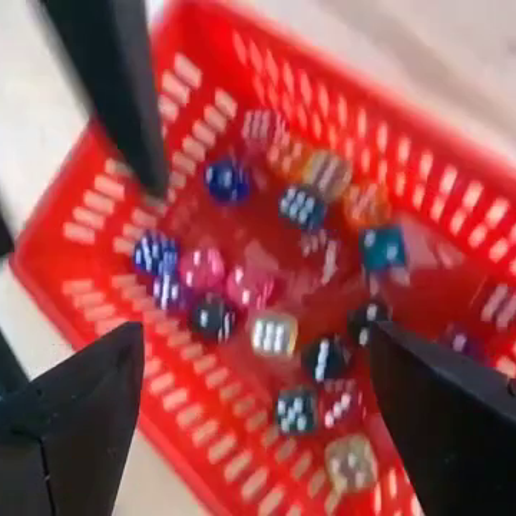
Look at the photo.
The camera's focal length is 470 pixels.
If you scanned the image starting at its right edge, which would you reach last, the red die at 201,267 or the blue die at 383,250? The red die.
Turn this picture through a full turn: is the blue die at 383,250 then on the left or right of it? Right.
